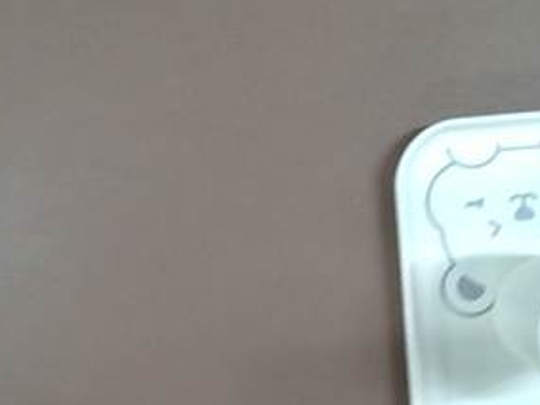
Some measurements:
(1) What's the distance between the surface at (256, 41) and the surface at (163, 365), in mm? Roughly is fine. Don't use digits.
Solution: one hundred seventy-eight millimetres
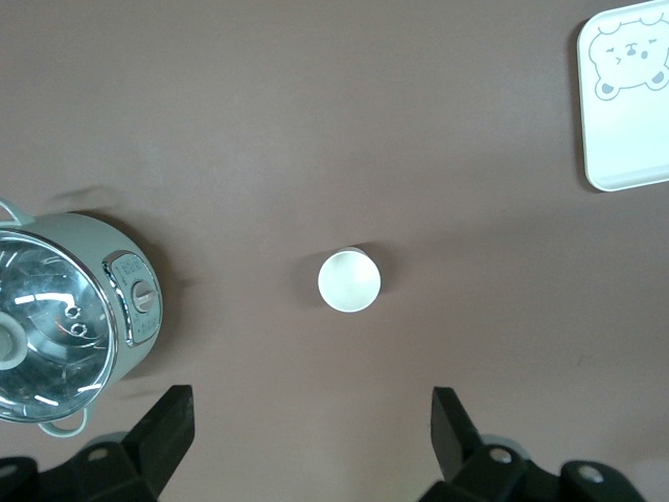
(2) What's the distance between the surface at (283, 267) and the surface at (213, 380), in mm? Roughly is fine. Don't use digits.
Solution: two hundred twelve millimetres
